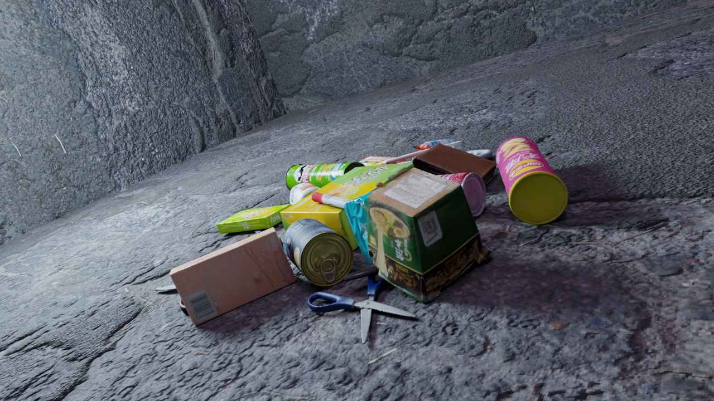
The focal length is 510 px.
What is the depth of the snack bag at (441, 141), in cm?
107.5
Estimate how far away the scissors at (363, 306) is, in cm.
61.2
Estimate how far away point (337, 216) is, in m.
0.855
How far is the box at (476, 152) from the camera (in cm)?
102.6
